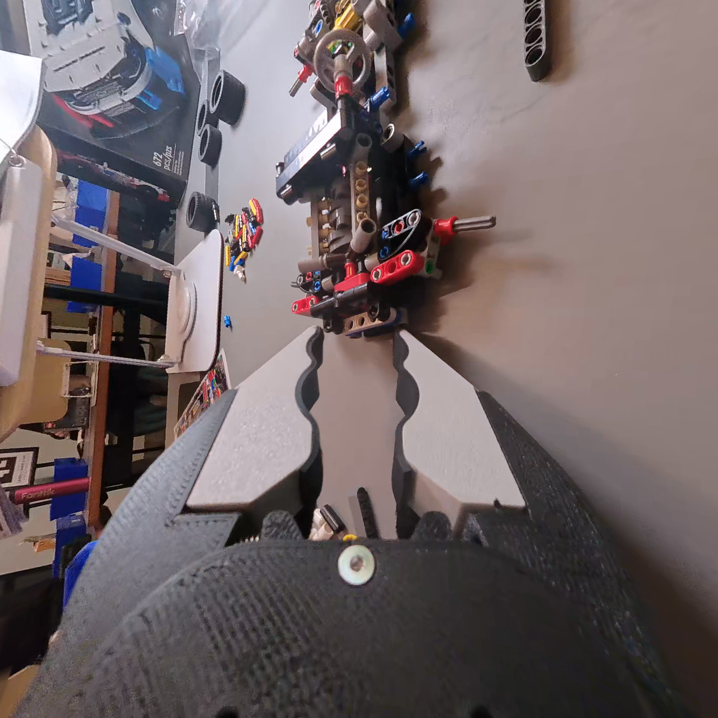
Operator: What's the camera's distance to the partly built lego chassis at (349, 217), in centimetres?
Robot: about 14.4 cm
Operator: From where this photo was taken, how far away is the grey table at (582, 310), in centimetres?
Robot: about 10.2 cm
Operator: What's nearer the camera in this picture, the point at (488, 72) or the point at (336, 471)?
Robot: the point at (488, 72)
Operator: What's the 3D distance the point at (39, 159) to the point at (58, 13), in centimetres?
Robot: about 21.0 cm
